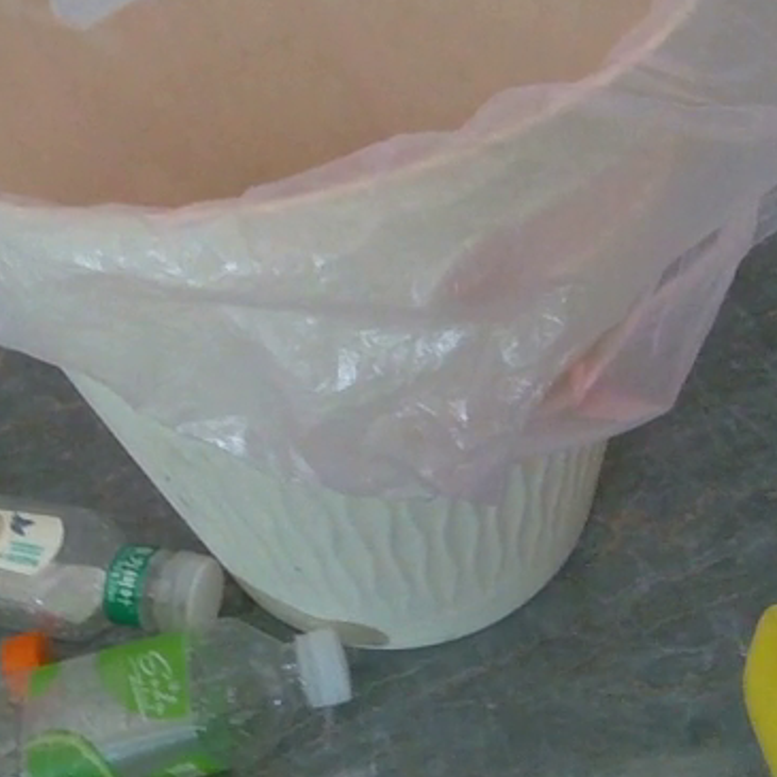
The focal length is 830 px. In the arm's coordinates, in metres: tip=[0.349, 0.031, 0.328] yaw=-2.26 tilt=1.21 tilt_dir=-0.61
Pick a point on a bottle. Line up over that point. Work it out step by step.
Bottle: at (167, 709)
Where the gripper would land: below the image
Gap right in the image ≈ -0.119 m
Gap up in the image ≈ 0.081 m
Image right, in the arm's axes = (cos(yaw), sin(yaw)) = (cos(-2.26), sin(-2.26)) = (-0.636, -0.772)
Image up, in the arm's axes = (-sin(yaw), cos(yaw)) = (0.772, -0.636)
Move = gap right × image right + gap up × image up = -0.119 × (-0.636, -0.772) + 0.081 × (0.772, -0.636) = (0.138, 0.040) m
New position = tip + move = (0.349, 0.031) + (0.138, 0.040) = (0.487, 0.071) m
Length of the move = √(0.138² + 0.040²) = 0.144 m
Lined up to begin with (within 0.02 m)? 0.144 ≥ 0.02, so no
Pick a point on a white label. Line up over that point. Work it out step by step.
White label: at (20, 541)
Where the gripper would land: below the image
Gap right in the image ≈ -0.207 m
Gap up in the image ≈ 0.166 m
Image right, in the arm's axes = (cos(yaw), sin(yaw)) = (cos(-2.26), sin(-2.26)) = (-0.636, -0.772)
Image up, in the arm's axes = (-sin(yaw), cos(yaw)) = (0.772, -0.636)
Move = gap right × image right + gap up × image up = -0.207 × (-0.636, -0.772) + 0.166 × (0.772, -0.636) = (0.260, 0.054) m
New position = tip + move = (0.349, 0.031) + (0.260, 0.054) = (0.609, 0.085) m
Length of the move = √(0.260² + 0.054²) = 0.266 m
Lined up to begin with (within 0.02 m)? 0.266 ≥ 0.02, so no
